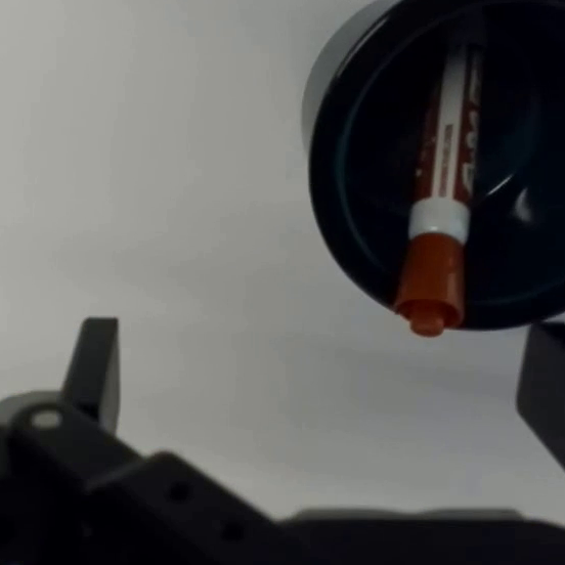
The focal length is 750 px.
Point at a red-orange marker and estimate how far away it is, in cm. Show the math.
Position in the image: (428, 302)
Opposite edges: (416, 173), (473, 177)
Apparent size = √((473 - 416)² + (177 - 173)²) = 57 px
Real size ≈ 1.6 cm
Depth = focal length · real size / apparent size = 750 · 1.6 / 57 = 21.1 cm
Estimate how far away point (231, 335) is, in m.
0.34
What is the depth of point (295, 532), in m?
0.09
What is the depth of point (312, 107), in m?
0.26
